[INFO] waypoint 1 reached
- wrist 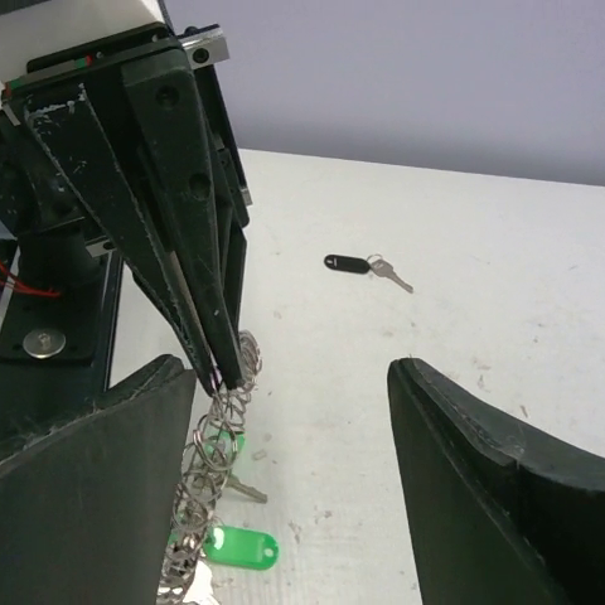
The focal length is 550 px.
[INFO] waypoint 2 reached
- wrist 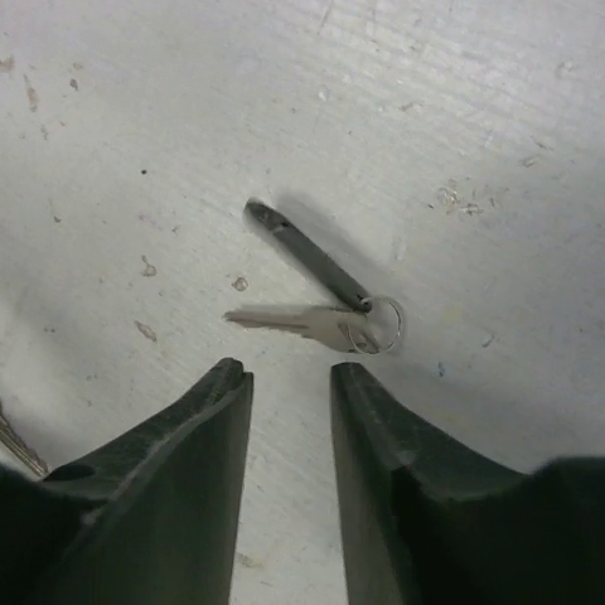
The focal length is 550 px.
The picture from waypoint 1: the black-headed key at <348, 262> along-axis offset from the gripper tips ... 31 cm.
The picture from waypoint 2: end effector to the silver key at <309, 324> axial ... 3 cm.
